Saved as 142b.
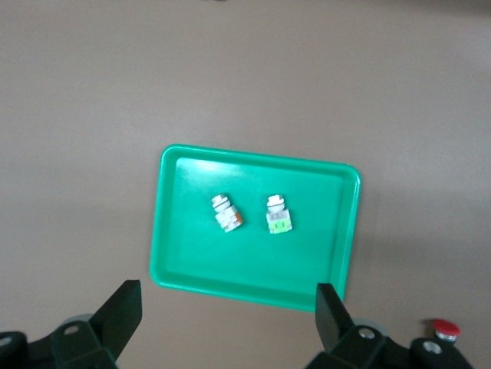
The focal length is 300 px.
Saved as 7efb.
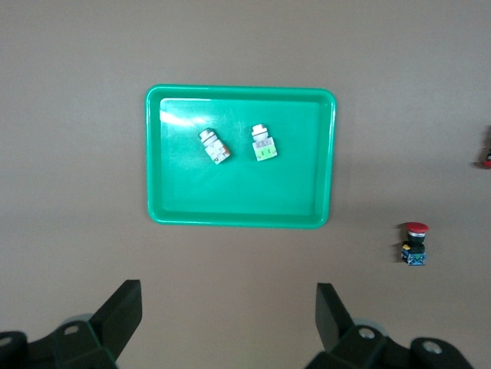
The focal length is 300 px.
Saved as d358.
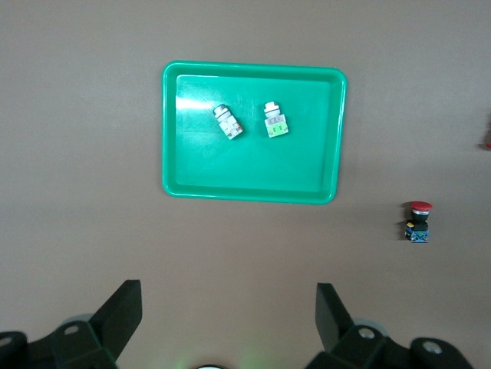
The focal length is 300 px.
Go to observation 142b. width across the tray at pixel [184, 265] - 34 cm.
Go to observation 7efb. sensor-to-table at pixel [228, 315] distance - 62 cm.
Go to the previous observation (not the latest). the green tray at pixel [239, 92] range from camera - 52 cm.
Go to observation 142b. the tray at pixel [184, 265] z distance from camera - 54 cm.
